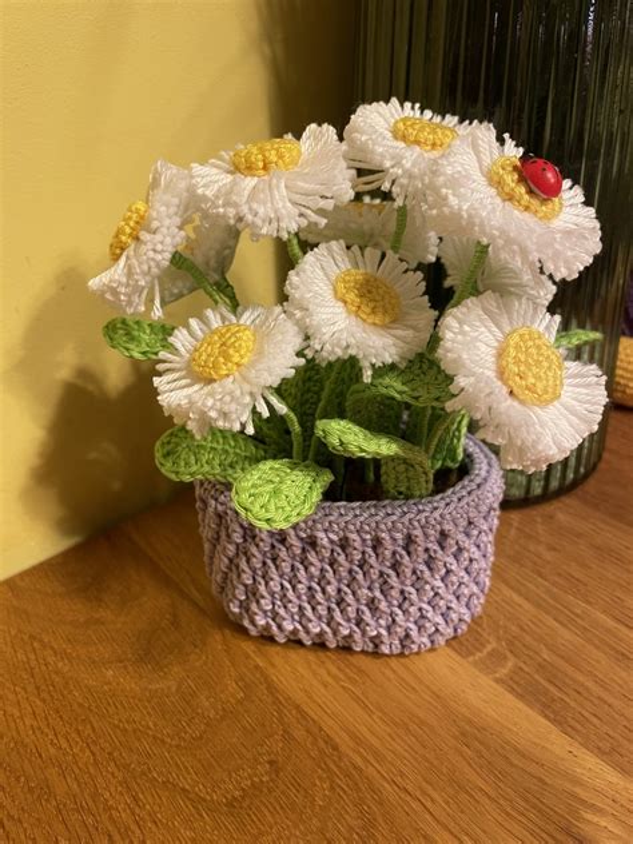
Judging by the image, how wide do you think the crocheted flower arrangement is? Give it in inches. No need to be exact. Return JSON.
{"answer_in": 6}
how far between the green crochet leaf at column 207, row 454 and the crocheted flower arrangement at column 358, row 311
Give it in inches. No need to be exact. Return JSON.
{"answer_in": 3}
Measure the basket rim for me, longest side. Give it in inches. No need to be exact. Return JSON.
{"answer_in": 4}
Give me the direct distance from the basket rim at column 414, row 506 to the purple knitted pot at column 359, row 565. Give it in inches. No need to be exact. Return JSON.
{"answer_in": 1}
